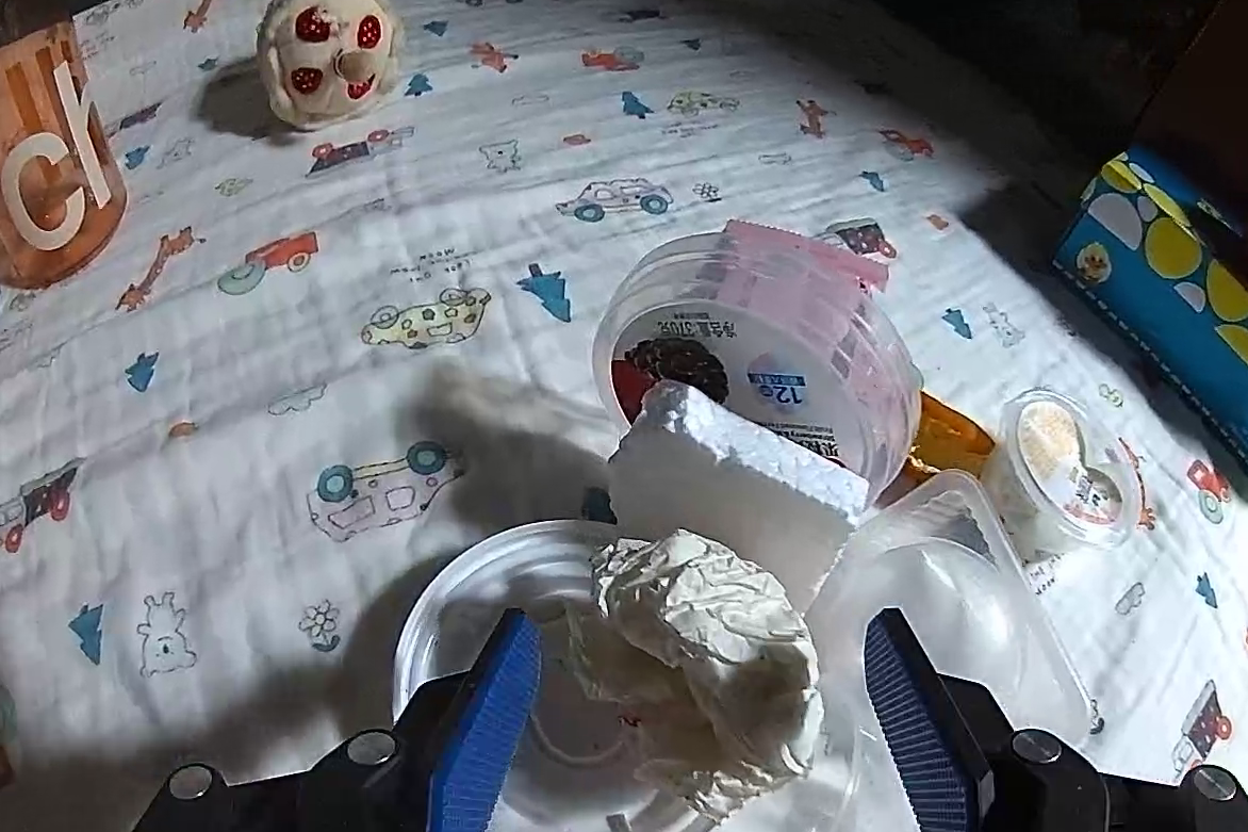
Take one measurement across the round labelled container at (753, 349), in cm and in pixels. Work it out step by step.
Physical size ~ 8.4 cm
Edges: (612, 296), (921, 389)
Size in pixels = sqrt((921 - 612)**2 + (389 - 296)**2) = 323 px
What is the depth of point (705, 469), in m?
0.151
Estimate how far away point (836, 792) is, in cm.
17.1
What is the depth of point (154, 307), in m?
0.197
